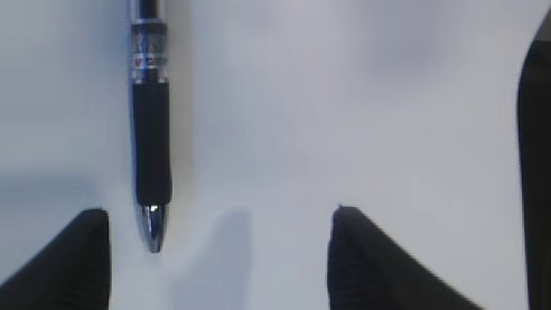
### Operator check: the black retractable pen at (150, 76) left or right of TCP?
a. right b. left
b.

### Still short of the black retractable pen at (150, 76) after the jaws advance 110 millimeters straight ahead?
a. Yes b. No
b.

